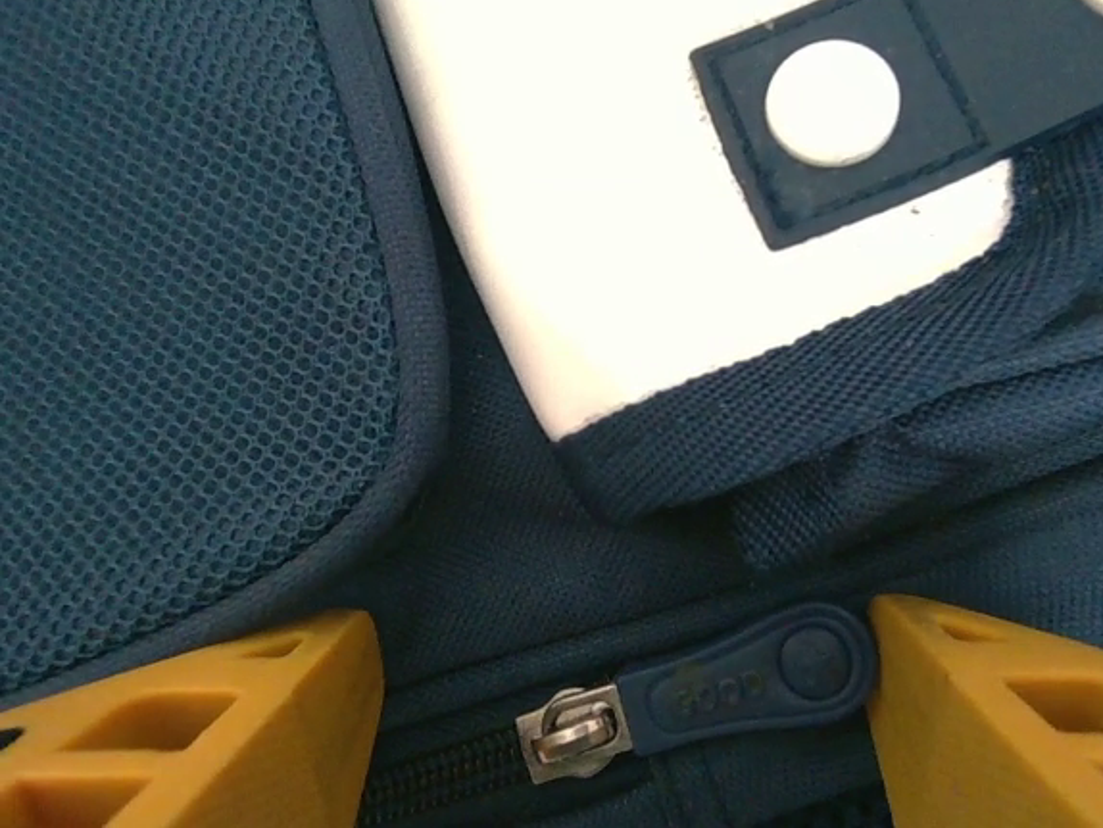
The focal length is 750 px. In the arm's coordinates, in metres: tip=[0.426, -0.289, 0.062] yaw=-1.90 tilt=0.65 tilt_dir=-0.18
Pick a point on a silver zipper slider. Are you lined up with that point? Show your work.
Silver zipper slider: pixel (565, 732)
Where the gripper would land if it went straight down: (613, 635)
Error right in the image ≈ -0.007 m
Error up in the image ≈ -0.012 m
Image right, in the arm's axes = (cos(yaw), sin(yaw)) = (cos(-1.90), sin(-1.90)) = (-0.323, -0.946)
Image up, in the arm's axes = (-sin(yaw), cos(yaw)) = (0.946, -0.323)
Move = error right · image right + error up · image up = -0.007 · (-0.323, -0.946) + (-0.012) · (0.946, -0.323) = (-0.009, 0.010) m
Goal = tip + move = (0.426, -0.289) + (-0.009, 0.010) = (0.417, -0.279) m
Distance to move = √((-0.009)² + 0.010²) = 0.013 m
Lined up (within 0.02 m)? 0.013 < 0.02, so yes
